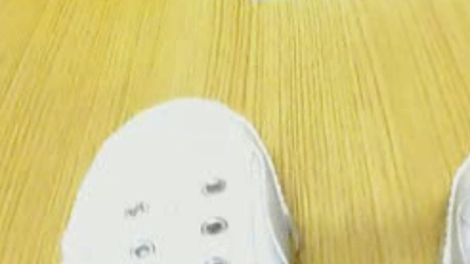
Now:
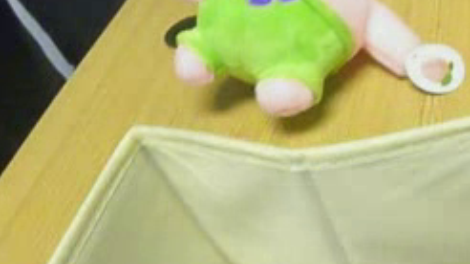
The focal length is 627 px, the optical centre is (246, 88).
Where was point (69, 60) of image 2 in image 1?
out of view
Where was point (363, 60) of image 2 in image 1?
out of view
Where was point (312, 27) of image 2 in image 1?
out of view
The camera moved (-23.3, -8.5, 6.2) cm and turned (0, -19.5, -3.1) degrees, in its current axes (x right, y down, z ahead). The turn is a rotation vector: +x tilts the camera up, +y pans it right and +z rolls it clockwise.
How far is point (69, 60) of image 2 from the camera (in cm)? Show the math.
In image 1: out of view, so can't triangulate
Depth ≈ 115.8 cm
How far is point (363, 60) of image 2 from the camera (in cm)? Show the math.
In image 1: out of view, so can't triangulate
Depth ≈ 52.9 cm
